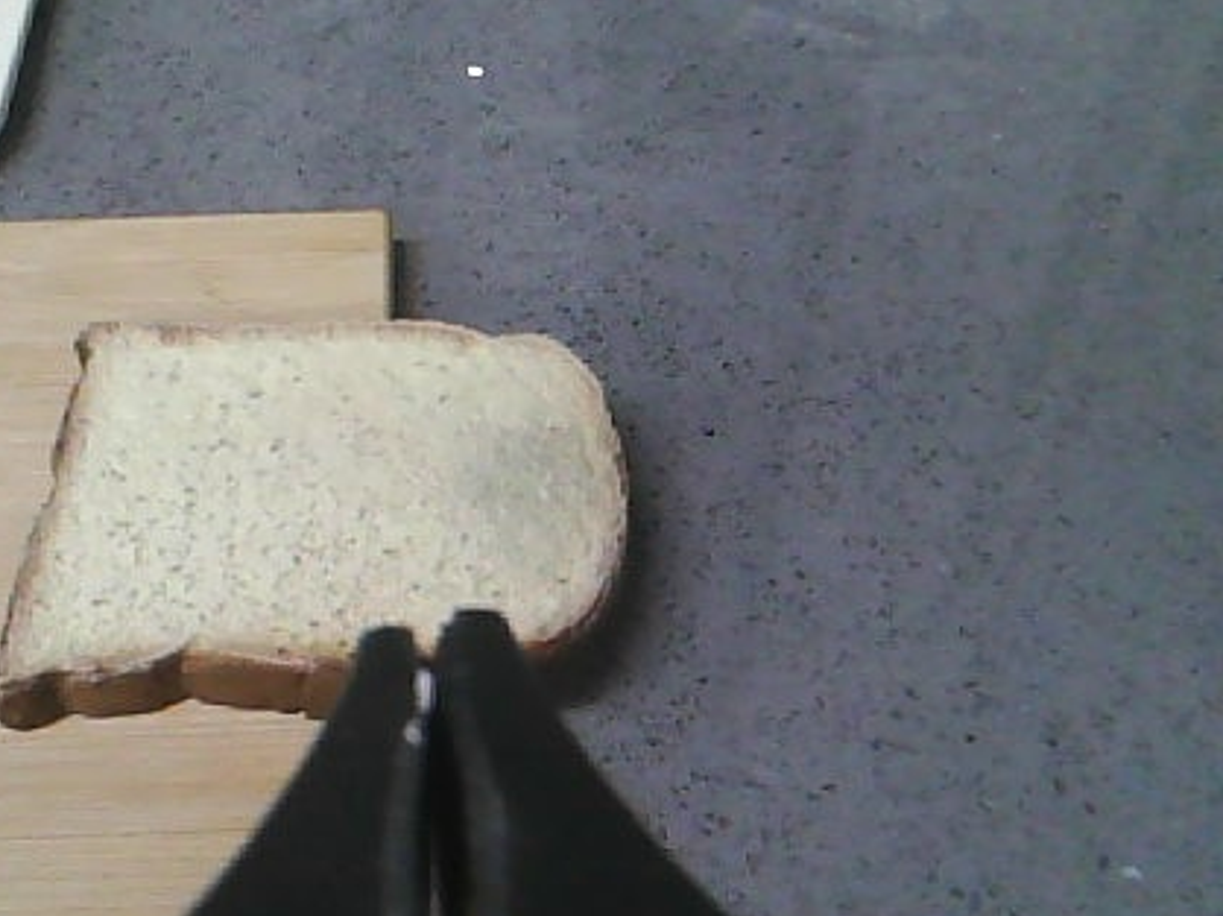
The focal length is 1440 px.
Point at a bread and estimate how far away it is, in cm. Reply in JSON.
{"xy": [270, 487], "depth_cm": 33.8}
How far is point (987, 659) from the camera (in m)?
0.333
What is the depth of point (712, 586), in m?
0.351
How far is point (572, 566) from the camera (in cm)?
31.9
